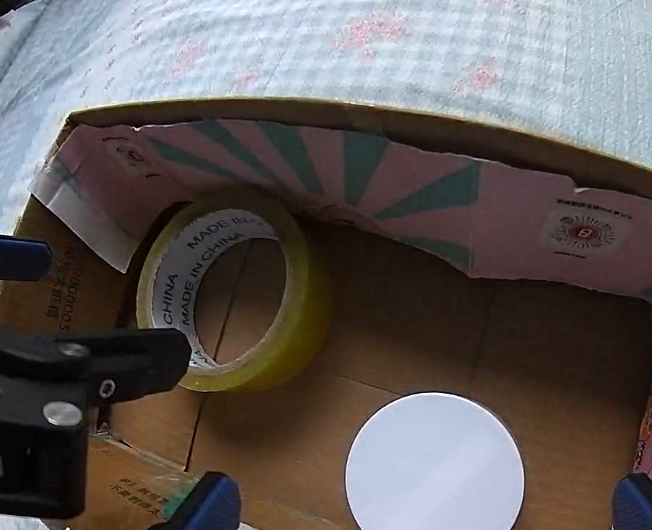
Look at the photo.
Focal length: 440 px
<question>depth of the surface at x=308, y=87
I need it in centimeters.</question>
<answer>27.7 centimeters</answer>
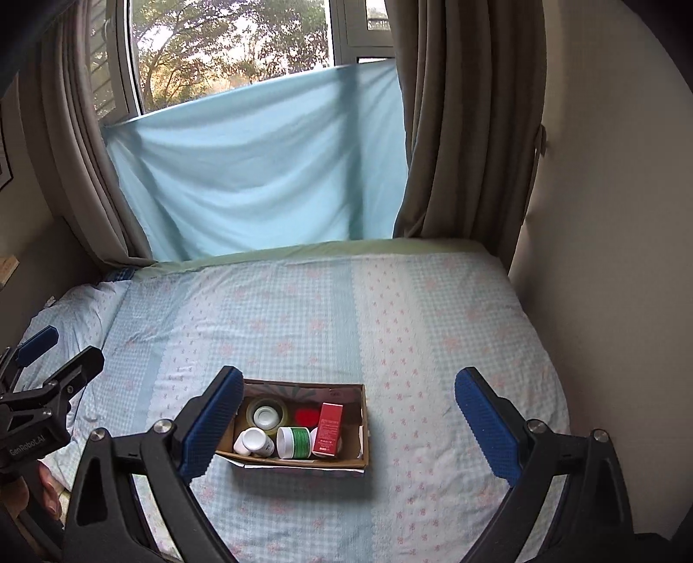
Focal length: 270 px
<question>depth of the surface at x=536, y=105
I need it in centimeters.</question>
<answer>50.6 centimeters</answer>
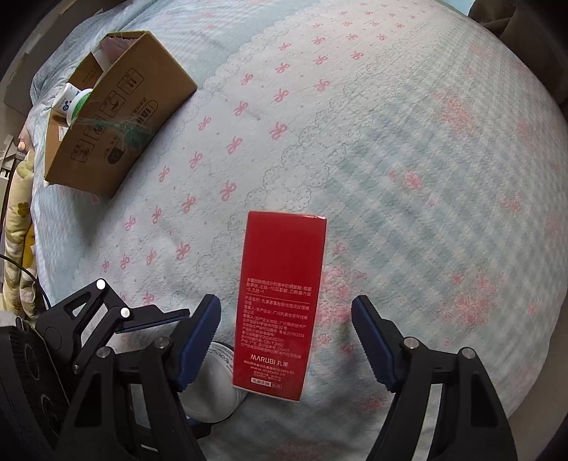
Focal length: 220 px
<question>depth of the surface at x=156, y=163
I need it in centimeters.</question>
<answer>18.0 centimeters</answer>
